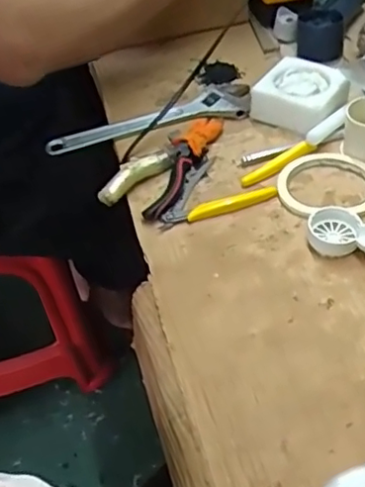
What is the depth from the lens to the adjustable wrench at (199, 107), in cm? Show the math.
Edge pixels: (46, 144), (250, 101)
True size across the view ≈ 23.2 cm
Size in pixels = √((250 - 46)² + (144 - 101)²) = 208 px
Focal length ≈ 610 px
Distance = focal length · true size / size in pixels = 610 · 23.2 / 208 = 68.0 cm
